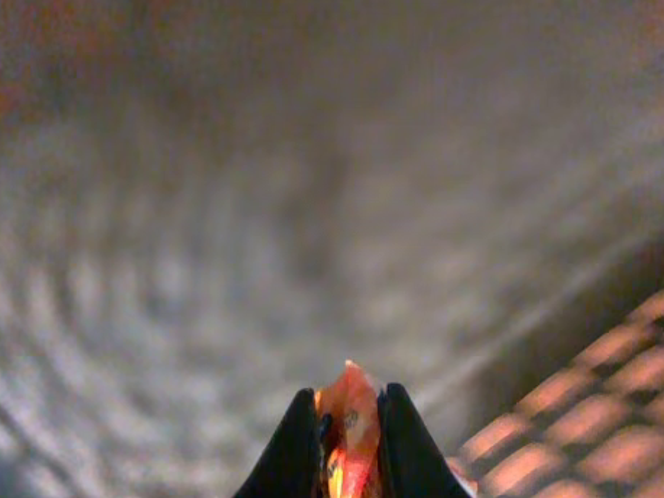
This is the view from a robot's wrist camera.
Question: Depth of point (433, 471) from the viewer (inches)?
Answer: 2.6in.

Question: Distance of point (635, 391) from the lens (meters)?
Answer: 0.191m.

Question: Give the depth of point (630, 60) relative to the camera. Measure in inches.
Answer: 9.0in.

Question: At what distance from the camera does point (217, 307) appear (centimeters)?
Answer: 23.0cm.

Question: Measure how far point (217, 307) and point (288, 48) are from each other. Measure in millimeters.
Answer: 128mm.

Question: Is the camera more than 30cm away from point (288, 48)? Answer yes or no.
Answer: No.

